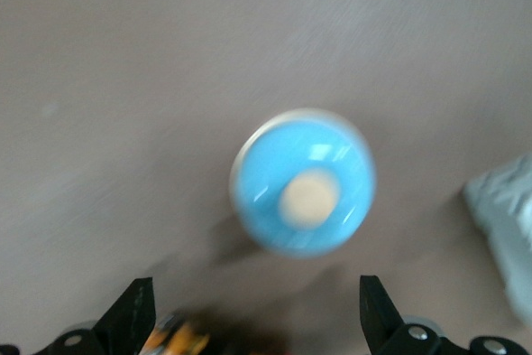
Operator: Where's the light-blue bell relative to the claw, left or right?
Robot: Right, judging by the image.
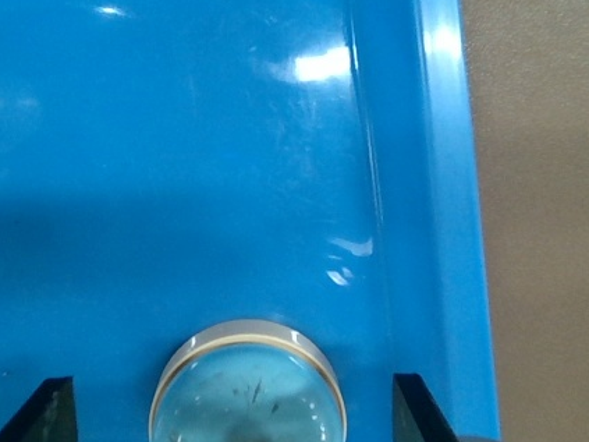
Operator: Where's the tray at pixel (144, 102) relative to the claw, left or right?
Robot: Left, judging by the image.
